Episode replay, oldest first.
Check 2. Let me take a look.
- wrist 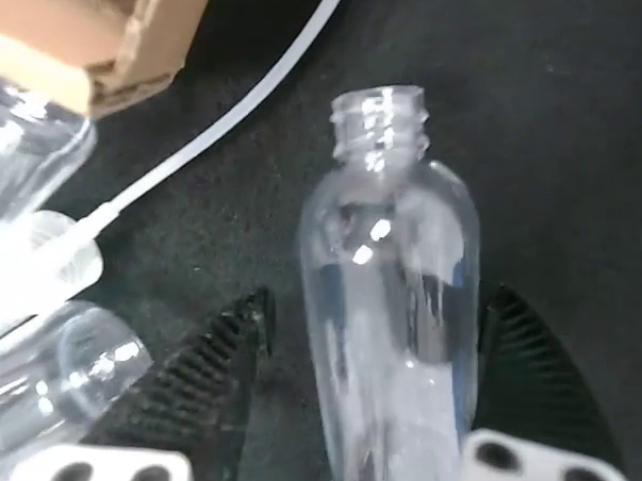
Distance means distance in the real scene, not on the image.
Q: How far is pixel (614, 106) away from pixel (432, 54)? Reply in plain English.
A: The real-world distance between pixel (614, 106) and pixel (432, 54) is approximately 47 millimetres.
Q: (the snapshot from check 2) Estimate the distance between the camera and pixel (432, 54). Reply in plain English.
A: Pixel (432, 54) is at a depth of 115 millimetres.
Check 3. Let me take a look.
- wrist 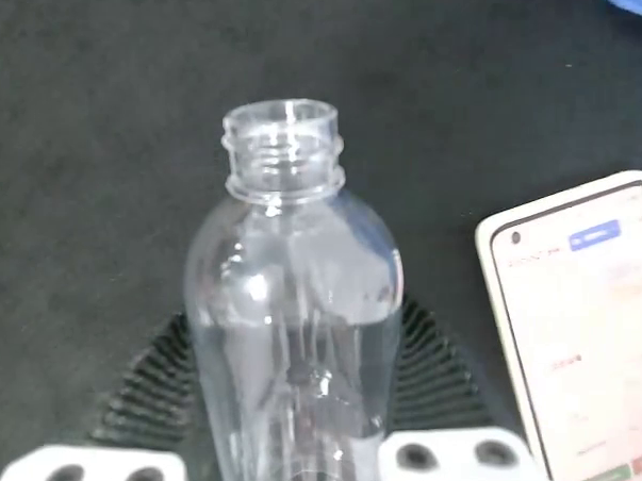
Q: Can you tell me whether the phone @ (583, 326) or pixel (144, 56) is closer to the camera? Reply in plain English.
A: Looking at the phone @ (583, 326) and pixel (144, 56), the camera sits closer to pixel (144, 56).
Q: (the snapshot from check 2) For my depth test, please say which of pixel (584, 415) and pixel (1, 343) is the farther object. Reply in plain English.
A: Given pixel (584, 415) and pixel (1, 343), the farther one from the lens is pixel (1, 343).
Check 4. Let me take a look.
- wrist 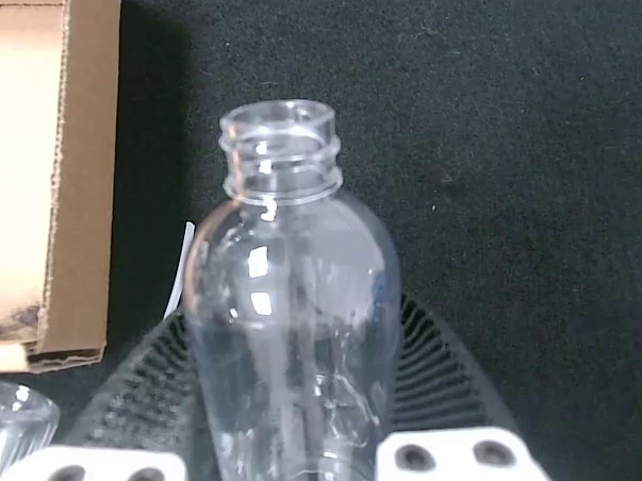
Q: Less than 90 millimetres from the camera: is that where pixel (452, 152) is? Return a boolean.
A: False
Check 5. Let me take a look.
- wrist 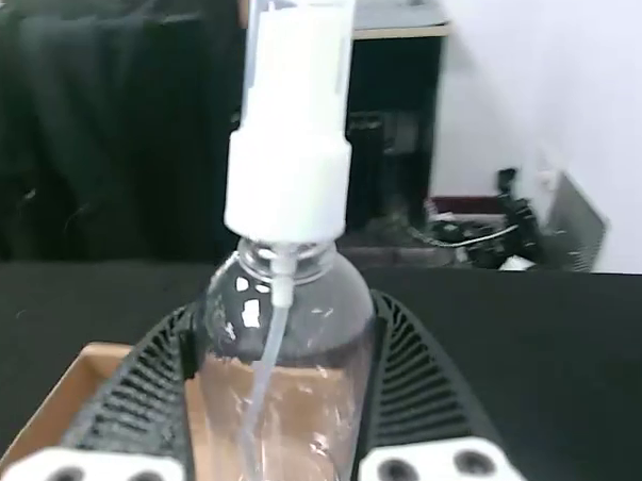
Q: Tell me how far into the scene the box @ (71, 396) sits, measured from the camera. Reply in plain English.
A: The depth of the box @ (71, 396) is 267 millimetres.
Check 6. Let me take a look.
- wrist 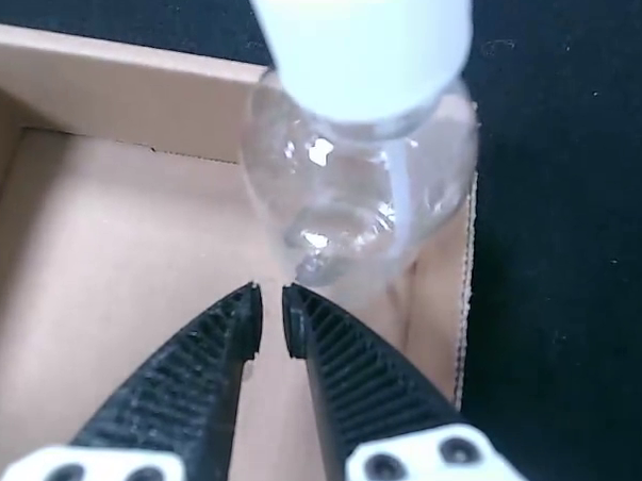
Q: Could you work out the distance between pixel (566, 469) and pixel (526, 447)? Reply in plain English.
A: distance from pixel (566, 469) to pixel (526, 447) is roughly 13 millimetres
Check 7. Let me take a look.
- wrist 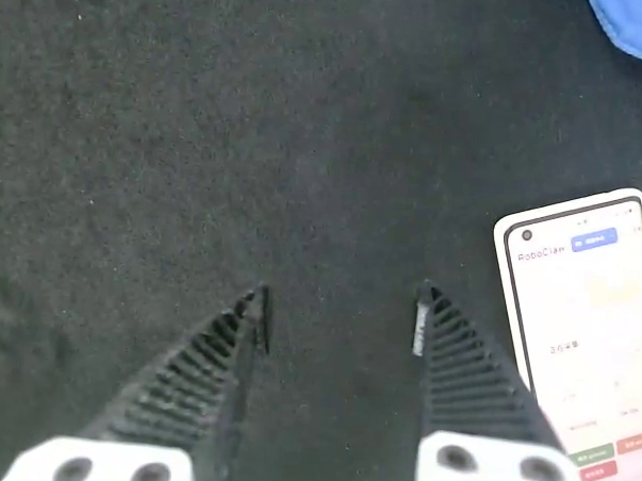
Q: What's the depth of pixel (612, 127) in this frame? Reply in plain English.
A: The picture puts pixel (612, 127) at a depth of 233 millimetres.
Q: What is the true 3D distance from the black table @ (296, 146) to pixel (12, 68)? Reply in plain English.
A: The distance of the black table @ (296, 146) from pixel (12, 68) is about 122 millimetres.
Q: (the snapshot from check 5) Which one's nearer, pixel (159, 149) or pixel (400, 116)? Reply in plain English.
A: The nearer to the camera, of pixel (159, 149) and pixel (400, 116), is pixel (159, 149).
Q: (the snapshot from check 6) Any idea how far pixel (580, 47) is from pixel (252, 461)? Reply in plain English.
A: Pixel (580, 47) and pixel (252, 461) sit about 188 millimetres from each other.
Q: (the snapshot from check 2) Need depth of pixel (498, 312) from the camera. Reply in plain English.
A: The distance from the camera to pixel (498, 312) comes out to 114 millimetres.
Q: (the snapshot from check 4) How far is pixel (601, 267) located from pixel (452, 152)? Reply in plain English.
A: The Euclidean distance from pixel (601, 267) to pixel (452, 152) measures 70 millimetres.
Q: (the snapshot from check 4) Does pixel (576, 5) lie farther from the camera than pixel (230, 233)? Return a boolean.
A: True
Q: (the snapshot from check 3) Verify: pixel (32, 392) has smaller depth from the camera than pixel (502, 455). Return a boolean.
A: False
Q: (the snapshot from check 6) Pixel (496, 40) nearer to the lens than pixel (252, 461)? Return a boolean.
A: False
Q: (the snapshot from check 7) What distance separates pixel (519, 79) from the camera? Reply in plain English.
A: From the lens, pixel (519, 79) is about 225 millimetres away.
